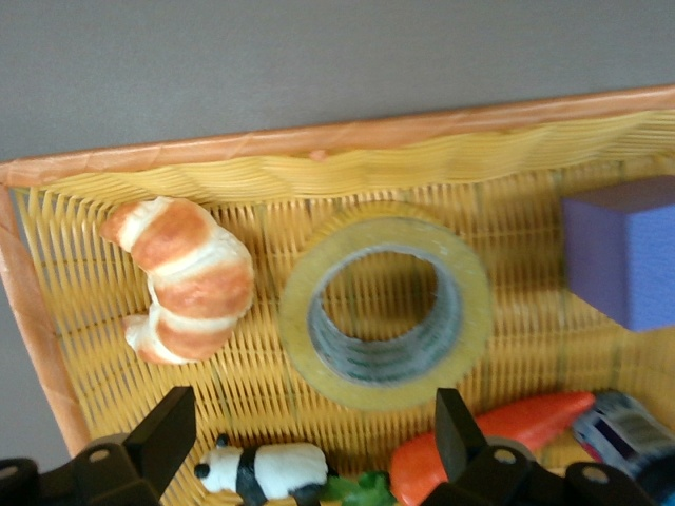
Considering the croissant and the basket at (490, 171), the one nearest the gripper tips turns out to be the croissant.
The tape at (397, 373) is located 0.08 m from the end effector's fingertips.
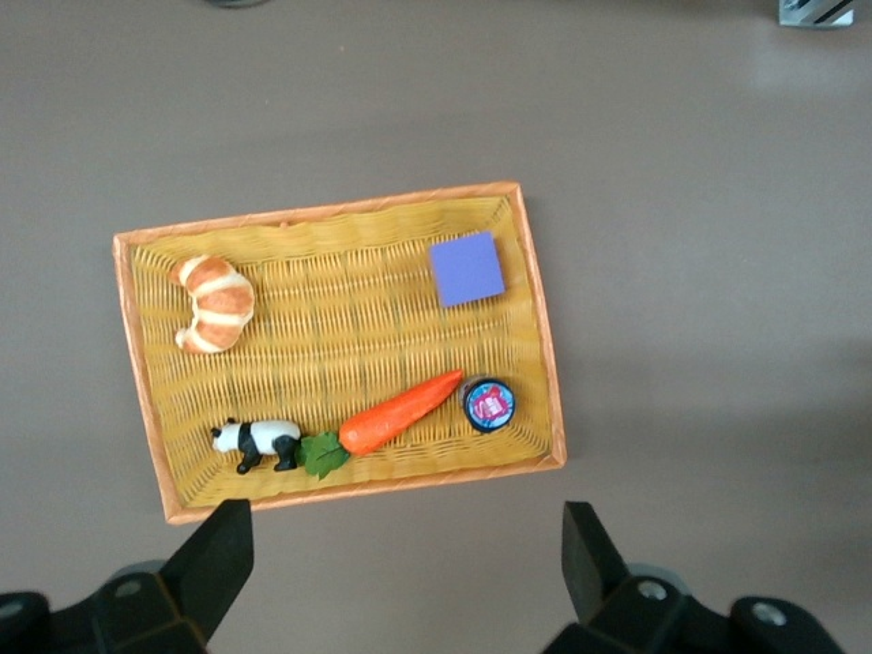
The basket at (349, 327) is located 0.42 m from the end effector's fingertips.
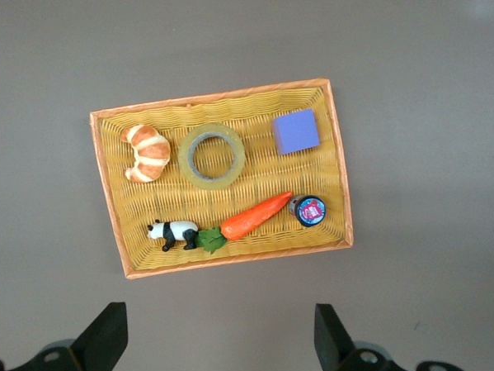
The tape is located 0.41 m from the end effector's fingertips.
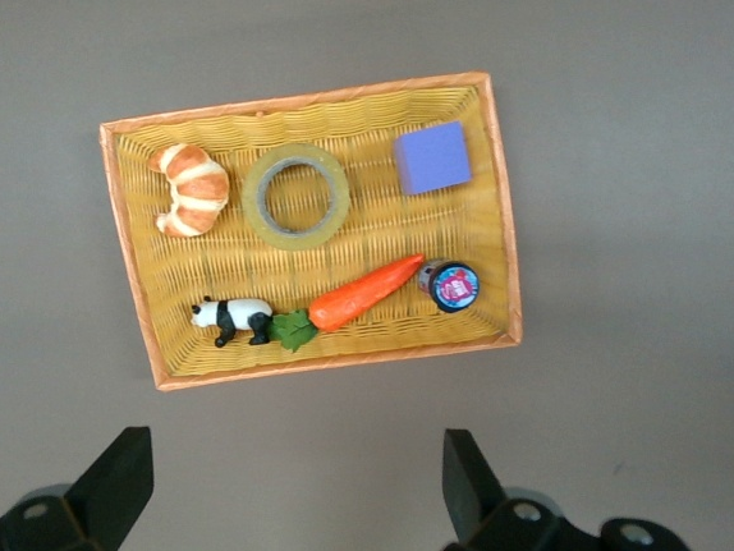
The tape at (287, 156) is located 0.39 m from the end effector's fingertips.
